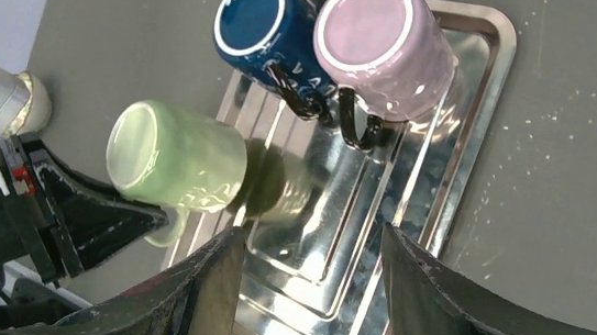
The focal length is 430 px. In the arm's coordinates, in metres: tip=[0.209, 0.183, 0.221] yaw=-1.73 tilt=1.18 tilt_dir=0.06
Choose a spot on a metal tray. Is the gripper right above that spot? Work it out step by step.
Metal tray: pixel (314, 207)
Spot straight below the gripper: (443, 264)
Error right in the picture ≈ -0.111 m
Error up in the picture ≈ 0.053 m
Picture right, in the arm's axes = (cos(yaw), sin(yaw)) = (cos(-1.73), sin(-1.73)) = (-0.159, -0.987)
Picture up, in the arm's axes = (-sin(yaw), cos(yaw)) = (0.987, -0.159)
Move = error right × picture right + error up × picture up = -0.111 × (-0.159, -0.987) + 0.053 × (0.987, -0.159) = (0.070, 0.101) m
Goal = tip + move = (0.209, 0.183) + (0.070, 0.101) = (0.279, 0.284) m
Distance to move = √(0.070² + 0.101²) = 0.123 m
Lined up (within 0.02 m)? 0.123 ≥ 0.02, so no
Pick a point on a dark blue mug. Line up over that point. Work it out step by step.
Dark blue mug: pixel (265, 19)
Spot straight below the gripper: (443, 264)
Error right in the picture ≈ -0.106 m
Error up in the picture ≈ 0.188 m
Picture right, in the arm's axes = (cos(yaw), sin(yaw)) = (cos(-1.73), sin(-1.73)) = (-0.159, -0.987)
Picture up, in the arm's axes = (-sin(yaw), cos(yaw)) = (0.987, -0.159)
Move = error right × picture right + error up × picture up = -0.106 × (-0.159, -0.987) + 0.188 × (0.987, -0.159) = (0.202, 0.075) m
Goal = tip + move = (0.209, 0.183) + (0.202, 0.075) = (0.411, 0.258) m
Distance to move = √(0.202² + 0.075²) = 0.215 m
Lined up before the move (within 0.02 m)? 0.215 ≥ 0.02, so no
